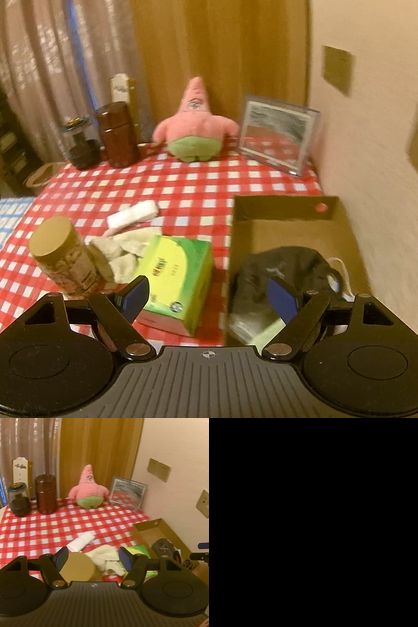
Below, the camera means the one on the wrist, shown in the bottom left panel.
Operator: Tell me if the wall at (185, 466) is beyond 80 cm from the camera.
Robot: No
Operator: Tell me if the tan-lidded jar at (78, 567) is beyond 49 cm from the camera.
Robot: No
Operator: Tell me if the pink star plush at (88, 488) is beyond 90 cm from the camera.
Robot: No
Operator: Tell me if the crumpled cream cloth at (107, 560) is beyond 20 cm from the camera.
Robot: Yes
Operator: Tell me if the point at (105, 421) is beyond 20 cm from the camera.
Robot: Yes
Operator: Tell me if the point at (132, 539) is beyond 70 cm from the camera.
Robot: No
